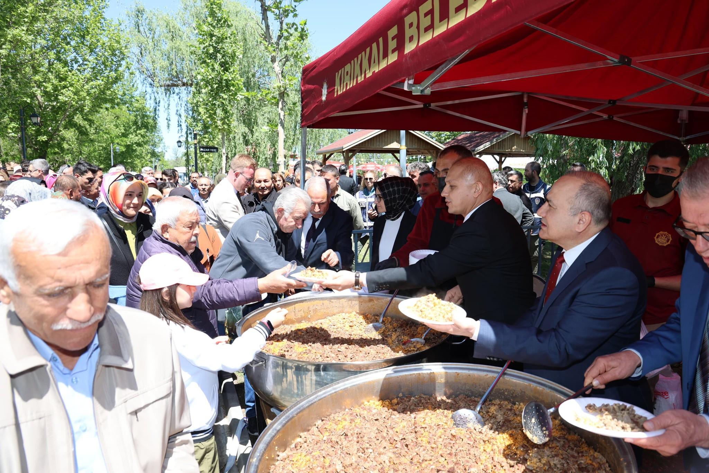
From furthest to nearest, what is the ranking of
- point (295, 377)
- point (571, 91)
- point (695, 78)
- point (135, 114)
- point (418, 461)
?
point (135, 114)
point (571, 91)
point (695, 78)
point (295, 377)
point (418, 461)

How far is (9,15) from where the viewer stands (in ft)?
69.3

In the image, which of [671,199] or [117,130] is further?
[117,130]

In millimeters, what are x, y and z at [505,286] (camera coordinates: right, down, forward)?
(933, 309, 2744)

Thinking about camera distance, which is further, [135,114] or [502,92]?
[135,114]

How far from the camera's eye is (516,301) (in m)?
2.77

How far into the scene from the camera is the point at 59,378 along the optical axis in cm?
125

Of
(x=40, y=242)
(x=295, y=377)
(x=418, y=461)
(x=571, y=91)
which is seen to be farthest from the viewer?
(x=571, y=91)

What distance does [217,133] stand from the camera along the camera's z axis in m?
20.2

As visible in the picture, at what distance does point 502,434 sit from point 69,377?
5.94 feet

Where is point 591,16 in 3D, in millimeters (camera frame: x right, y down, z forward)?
(1276, -1182, 2385)

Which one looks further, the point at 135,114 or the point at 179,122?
the point at 135,114

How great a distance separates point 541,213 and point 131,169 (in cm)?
4917

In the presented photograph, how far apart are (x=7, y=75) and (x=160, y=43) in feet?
32.3

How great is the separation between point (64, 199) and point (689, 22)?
3174 millimetres

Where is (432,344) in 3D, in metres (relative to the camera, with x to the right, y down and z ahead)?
(0.52, 0.72, 2.93)

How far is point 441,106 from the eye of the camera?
4.54 m

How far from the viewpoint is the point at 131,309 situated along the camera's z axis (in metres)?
1.43

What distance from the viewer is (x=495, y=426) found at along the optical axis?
214cm

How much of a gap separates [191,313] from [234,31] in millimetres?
18856

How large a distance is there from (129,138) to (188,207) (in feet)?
150

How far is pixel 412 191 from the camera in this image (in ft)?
15.1

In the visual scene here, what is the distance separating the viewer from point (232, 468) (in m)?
3.45
